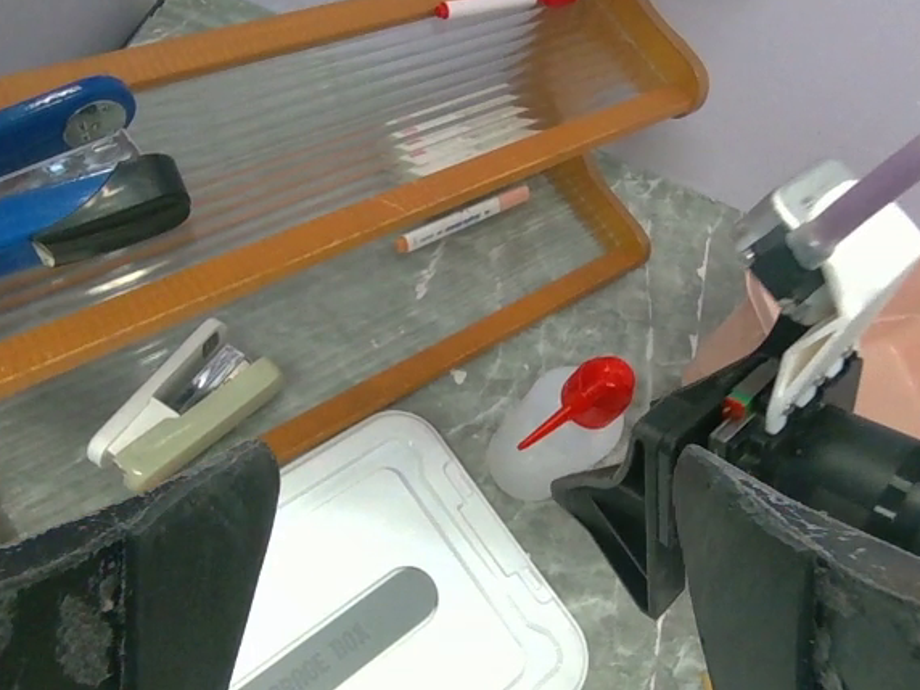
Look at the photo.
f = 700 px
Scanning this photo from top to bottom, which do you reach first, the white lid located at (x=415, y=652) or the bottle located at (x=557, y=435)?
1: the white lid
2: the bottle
2
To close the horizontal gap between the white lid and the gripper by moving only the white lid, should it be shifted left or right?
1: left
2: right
2
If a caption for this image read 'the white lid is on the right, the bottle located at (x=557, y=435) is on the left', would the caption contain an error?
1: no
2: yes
2
